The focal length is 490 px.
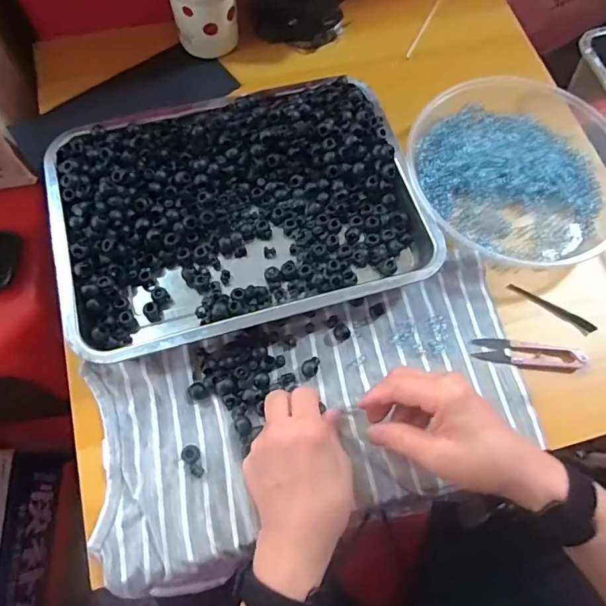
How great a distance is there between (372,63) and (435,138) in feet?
0.439

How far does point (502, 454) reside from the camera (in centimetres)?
33.2

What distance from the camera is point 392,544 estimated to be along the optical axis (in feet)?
1.887

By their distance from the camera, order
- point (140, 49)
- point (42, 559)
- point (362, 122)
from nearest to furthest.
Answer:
point (362, 122)
point (140, 49)
point (42, 559)

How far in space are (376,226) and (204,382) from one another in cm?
22.7

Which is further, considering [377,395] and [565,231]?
[565,231]

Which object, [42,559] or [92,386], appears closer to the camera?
[92,386]

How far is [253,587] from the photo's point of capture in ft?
1.138

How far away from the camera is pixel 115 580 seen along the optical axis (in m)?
0.383

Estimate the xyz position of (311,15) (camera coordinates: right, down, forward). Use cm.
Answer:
(1.0, -33.5, 56.8)

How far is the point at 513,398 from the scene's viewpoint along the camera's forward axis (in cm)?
44.3

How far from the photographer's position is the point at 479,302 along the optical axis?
1.558 feet

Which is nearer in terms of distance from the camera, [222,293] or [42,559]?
[222,293]

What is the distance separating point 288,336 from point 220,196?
0.529 feet

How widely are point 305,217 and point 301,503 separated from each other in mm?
276

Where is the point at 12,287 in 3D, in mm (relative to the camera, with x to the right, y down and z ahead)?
(-335, -18, 562)

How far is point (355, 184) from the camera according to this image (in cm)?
50.0

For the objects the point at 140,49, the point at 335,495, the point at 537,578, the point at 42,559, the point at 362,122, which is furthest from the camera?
the point at 42,559

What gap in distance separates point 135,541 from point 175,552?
34mm

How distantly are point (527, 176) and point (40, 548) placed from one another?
88.8cm

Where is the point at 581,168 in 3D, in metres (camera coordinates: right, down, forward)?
(0.297, -0.144, 0.520)

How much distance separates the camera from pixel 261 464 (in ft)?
1.202

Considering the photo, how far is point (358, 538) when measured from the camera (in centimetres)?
58.3
